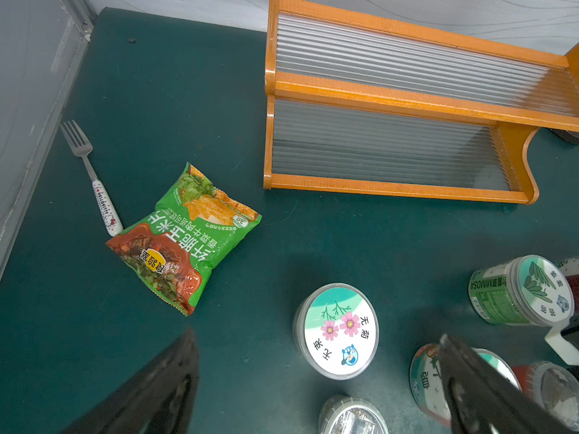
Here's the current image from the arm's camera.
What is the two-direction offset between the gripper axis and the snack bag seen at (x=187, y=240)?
Go 156 mm left and 72 mm down.
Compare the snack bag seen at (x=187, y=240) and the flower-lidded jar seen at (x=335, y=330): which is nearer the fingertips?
I'd say the flower-lidded jar.
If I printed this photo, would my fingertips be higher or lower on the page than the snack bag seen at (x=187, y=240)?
In the photo, the fingertips appear lower than the snack bag seen at (x=187, y=240).
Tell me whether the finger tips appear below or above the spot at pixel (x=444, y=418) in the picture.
In the picture, the finger tips are above the spot at pixel (x=444, y=418).
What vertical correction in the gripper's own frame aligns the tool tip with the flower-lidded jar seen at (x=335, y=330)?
Go 122 mm down.
